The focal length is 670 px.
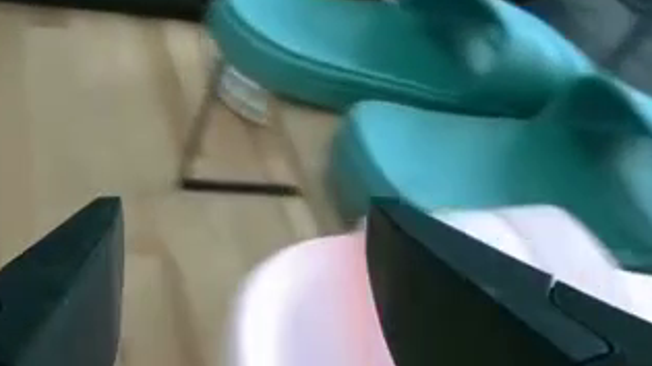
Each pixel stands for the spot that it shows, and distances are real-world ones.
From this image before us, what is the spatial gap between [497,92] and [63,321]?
336 millimetres

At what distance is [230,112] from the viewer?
0.580 meters

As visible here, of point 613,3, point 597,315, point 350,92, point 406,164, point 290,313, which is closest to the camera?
point 597,315

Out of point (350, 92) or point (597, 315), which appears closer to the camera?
point (597, 315)

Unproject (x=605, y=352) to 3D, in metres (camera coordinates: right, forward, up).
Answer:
(0.025, 0.070, -0.015)

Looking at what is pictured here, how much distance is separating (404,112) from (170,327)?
191mm

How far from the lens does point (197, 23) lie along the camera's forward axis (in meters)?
0.670

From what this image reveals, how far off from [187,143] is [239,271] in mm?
128

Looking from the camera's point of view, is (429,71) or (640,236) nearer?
(640,236)

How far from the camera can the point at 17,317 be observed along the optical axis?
0.063 m

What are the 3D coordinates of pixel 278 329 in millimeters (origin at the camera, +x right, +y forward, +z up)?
(-15, 213, -44)

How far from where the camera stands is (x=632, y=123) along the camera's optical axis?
35.3cm

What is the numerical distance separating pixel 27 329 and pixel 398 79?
1.016ft

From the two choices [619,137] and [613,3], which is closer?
[619,137]

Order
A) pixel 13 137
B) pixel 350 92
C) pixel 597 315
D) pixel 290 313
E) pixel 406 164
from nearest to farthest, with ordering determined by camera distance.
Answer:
pixel 597 315
pixel 290 313
pixel 406 164
pixel 350 92
pixel 13 137

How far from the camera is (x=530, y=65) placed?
377mm

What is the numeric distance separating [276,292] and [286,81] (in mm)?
148

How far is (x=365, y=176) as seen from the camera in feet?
0.951

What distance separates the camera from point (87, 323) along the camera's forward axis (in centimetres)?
7.7

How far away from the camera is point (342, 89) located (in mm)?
348

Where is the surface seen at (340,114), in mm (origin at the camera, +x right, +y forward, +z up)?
(7, 362, 36)

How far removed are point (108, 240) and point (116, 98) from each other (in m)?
0.478

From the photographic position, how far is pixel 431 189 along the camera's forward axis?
0.965 feet
